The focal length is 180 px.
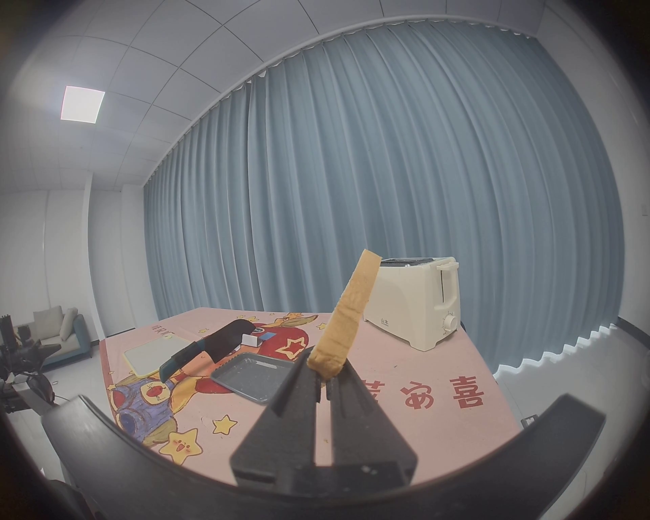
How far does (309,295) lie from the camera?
1180 mm

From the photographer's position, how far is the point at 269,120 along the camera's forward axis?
113.4 centimetres

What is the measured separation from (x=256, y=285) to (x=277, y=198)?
0.675m

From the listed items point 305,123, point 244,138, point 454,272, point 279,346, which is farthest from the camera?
point 244,138

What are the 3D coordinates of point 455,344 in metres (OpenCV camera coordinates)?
(0.248, 0.161, 0.269)

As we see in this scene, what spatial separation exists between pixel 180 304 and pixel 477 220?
10.360 feet

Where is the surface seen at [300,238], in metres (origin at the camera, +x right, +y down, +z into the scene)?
(-0.163, -0.142, 1.146)

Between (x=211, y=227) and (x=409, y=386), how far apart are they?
1849 millimetres

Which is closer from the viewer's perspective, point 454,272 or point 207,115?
point 454,272

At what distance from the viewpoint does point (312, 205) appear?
1.101m

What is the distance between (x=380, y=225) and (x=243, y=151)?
126.3 centimetres

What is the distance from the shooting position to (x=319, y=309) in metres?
1.153

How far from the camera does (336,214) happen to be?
3.429 ft

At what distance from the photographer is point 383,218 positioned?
3.191ft

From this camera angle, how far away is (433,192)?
835mm

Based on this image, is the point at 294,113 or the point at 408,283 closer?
the point at 408,283

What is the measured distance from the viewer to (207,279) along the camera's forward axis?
161.0 centimetres

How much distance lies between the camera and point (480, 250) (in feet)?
2.544

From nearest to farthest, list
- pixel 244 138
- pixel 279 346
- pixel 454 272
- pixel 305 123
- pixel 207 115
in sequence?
pixel 454 272 → pixel 279 346 → pixel 305 123 → pixel 244 138 → pixel 207 115

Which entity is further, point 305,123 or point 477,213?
point 305,123

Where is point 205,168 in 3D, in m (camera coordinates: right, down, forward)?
(-1.236, -0.942, 1.473)

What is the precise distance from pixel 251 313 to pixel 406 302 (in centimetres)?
60.6

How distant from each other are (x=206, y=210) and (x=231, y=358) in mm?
1649
